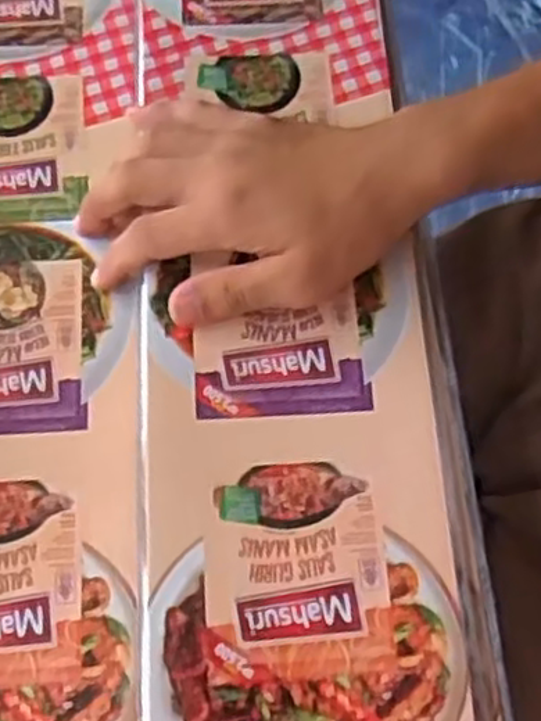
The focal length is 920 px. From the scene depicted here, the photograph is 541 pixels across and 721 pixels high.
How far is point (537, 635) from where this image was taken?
46.7 cm

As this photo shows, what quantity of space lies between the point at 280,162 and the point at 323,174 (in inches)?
0.81

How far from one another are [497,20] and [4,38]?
0.968 meters

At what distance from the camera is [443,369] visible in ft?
1.393

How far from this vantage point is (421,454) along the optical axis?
40.7 cm

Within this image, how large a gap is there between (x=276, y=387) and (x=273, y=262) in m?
0.057

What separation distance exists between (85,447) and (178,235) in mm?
107

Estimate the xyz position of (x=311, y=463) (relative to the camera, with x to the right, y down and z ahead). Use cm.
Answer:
(1.8, 4.6, 40.5)

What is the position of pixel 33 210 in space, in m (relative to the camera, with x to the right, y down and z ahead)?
(-0.123, -0.078, 0.478)

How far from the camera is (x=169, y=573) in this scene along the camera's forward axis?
38.4cm

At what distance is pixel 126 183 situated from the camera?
43.5 centimetres

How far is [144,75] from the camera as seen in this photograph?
0.485 m

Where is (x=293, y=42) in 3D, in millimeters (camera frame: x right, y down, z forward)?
(12, -171, 496)

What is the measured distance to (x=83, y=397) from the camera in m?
0.439

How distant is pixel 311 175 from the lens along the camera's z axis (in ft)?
1.339

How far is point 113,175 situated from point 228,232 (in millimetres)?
72

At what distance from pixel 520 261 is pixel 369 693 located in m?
0.270

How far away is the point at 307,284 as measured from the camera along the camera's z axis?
0.409m
